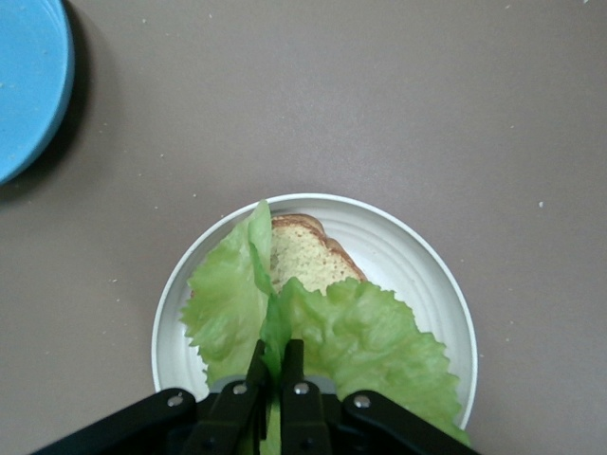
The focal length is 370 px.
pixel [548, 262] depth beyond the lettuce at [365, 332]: 7.5 centimetres
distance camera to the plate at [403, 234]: 22.7 centimetres
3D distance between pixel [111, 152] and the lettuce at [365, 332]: 22.6 centimetres
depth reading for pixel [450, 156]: 24.2 centimetres
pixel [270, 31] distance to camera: 25.8 centimetres
